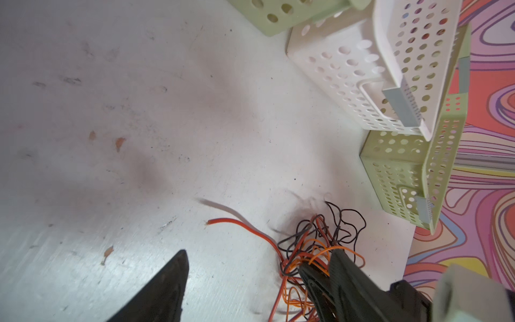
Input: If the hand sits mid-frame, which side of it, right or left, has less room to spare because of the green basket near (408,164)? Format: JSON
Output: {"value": "right"}
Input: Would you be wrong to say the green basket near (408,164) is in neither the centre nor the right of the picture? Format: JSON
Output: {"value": "yes"}
